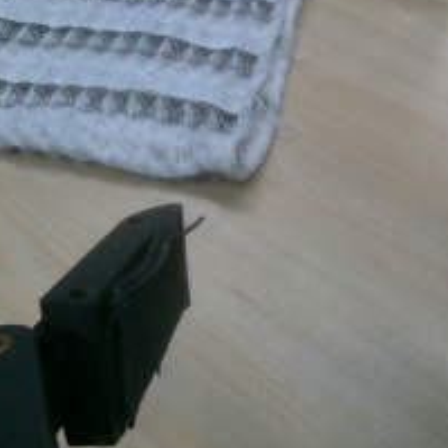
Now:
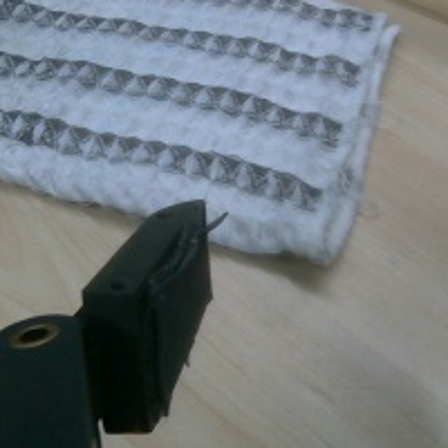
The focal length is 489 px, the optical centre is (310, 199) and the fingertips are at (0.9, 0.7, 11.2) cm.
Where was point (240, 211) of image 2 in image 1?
[157, 140]
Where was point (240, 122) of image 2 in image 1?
[157, 61]
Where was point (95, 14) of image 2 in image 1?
out of view
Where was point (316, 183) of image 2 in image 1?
[232, 109]
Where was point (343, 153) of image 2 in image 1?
[259, 81]
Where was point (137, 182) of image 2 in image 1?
[53, 121]
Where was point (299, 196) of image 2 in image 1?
[215, 121]
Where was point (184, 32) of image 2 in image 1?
out of view
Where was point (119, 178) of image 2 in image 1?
[35, 119]
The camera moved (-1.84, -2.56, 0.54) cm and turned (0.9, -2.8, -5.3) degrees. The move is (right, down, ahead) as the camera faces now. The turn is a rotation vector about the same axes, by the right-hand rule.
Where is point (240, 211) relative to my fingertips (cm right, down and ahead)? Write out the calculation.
Same point in image 1: (157, 140)
Lens distortion: small
With the camera's turn undone = (157, 140) rotated by (-0.9, 2.8, 5.3) degrees = (189, 136)
Shift in y = 136 - 211 = -75 px
Pixels from centre = 136 - 199 = -63 px
Depth = (focal length * move down - pixels from centre * move ahead) / shift = (489 * (-2.56) - (-63) * 0.54) / (-75) = (-1251.84 - (-34.02)) / (-75) = -1217.82 / (-75) = 16.2 cm
Right of the camera = (x - centre x) * depth / focal length = (240 - 310) * 16.2 / 489 = -2.3 cm
Down from the camera = (y - centre y) * depth / focal length = (211 - 199) * 16.2 / 489 = 0.4 cm
Offset = (right, down, depth) - fingertips = (-2.3, 0.4, 16.2) - (0.9, 0.7, 11.2) = (-3.2, -0.3, 5.0) cm
If I closed now, would that point be between the fingertips? no
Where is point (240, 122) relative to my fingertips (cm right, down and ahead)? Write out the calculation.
Same point in image 1: (157, 61)
Lens distortion: small
With the camera's turn undone = (157, 61) rotated by (-0.9, 2.8, 5.3) degrees = (196, 59)
Shift in y = 59 - 122 = -63 px
Pixels from centre = 59 - 199 = -140 px
Depth = (focal length * move down - pixels from centre * move ahead) / shift = (489 * (-2.56) - (-140) * 0.54) / (-63) = (-1251.84 - (-75.6)) / (-63) = -1176.24 / (-63) = 18.7 cm
Right of the camera = (x - centre x) * depth / focal length = (240 - 310) * 18.7 / 489 = -2.7 cm
Down from the camera = (y - centre y) * depth / focal length = (122 - 199) * 18.7 / 489 = -2.9 cm
Offset = (right, down, depth) - fingertips = (-2.7, -2.9, 18.7) - (0.9, 0.7, 11.2) = (-3.6, -3.6, 7.5) cm
If I closed now, would that point be between the fingertips? no
